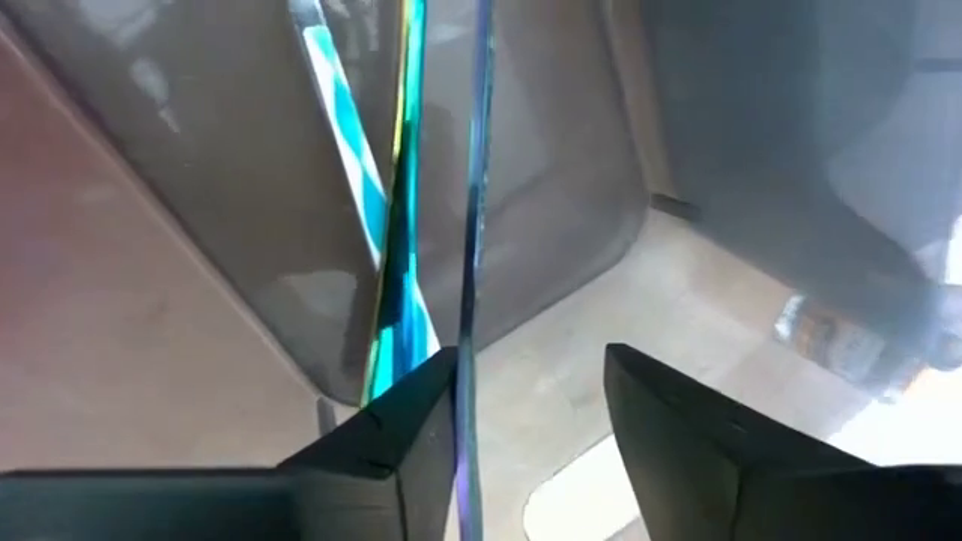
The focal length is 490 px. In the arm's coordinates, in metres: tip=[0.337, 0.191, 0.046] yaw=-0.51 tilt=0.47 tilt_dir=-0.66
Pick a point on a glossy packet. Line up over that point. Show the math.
Glossy packet: at (394, 226)
Where the gripper would land: (452, 286)
Gap right in the picture ≈ -0.018 m
Gap up in the picture ≈ 0.023 m
Picture right, in the arm's axes = (cos(yaw), sin(yaw)) = (cos(-0.51), sin(-0.51)) = (0.873, -0.488)
Picture up, in the arm's axes = (-sin(yaw), cos(yaw)) = (0.488, 0.873)
Move = gap right * picture right + gap up * picture up = -0.018 * (0.873, -0.488) + 0.023 * (0.488, 0.873) = (-0.004, 0.029) m
New position = tip + move = (0.337, 0.191) + (-0.004, 0.029) = (0.333, 0.220) m
Distance to move = sqrt((-0.004)^2 + 0.029^2) = 0.029 m
Already lined up (within 0.02 m)? 0.029 >= 0.02, so no
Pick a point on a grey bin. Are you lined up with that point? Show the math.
Grey bin: at (511, 196)
Where the gripper would land: (452, 286)
Gap right in the picture ≈ 0.019 m
Gap up in the picture ≈ 0.026 m
Picture right, in the arm's axes = (cos(yaw), sin(yaw)) = (cos(-0.51), sin(-0.51)) = (0.873, -0.488)
Picture up, in the arm's axes = (-sin(yaw), cos(yaw)) = (0.488, 0.873)
Move = gap right * picture right + gap up * picture up = 0.019 * (0.873, -0.488) + 0.026 * (0.488, 0.873) = (0.029, 0.013) m
New position = tip + move = (0.337, 0.191) + (0.029, 0.013) = (0.366, 0.204) m
Distance to move = sqrt(0.029^2 + 0.013^2) = 0.032 m
Lined up (within 0.02 m)? 0.032 >= 0.02, so no
